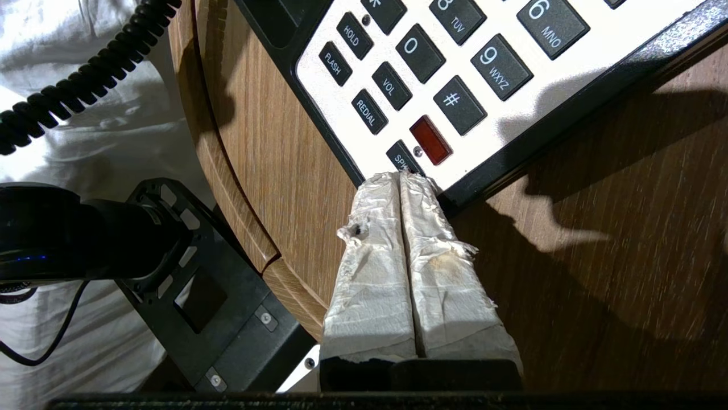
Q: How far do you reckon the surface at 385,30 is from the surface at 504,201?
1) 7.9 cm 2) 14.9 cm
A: 1
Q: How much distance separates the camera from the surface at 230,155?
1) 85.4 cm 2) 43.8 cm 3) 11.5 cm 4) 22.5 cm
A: 4
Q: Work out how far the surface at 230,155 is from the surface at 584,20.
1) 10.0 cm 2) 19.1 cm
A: 2
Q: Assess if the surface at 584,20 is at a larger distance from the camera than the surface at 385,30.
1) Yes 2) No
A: 2
